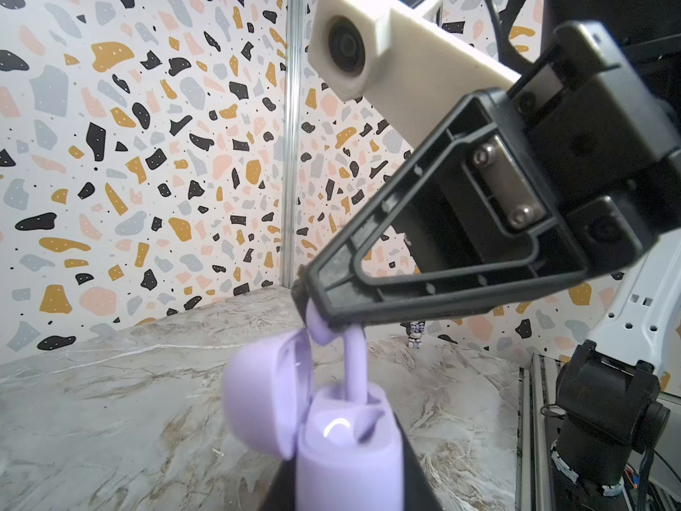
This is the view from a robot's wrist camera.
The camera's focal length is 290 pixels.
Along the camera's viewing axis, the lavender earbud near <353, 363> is 8cm out.
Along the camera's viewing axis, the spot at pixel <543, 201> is 9cm out.
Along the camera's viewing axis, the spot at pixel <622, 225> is 8cm out.
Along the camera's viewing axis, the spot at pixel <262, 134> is 84cm out.
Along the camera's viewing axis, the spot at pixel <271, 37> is 81cm out.
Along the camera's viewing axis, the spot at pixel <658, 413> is 26cm out.
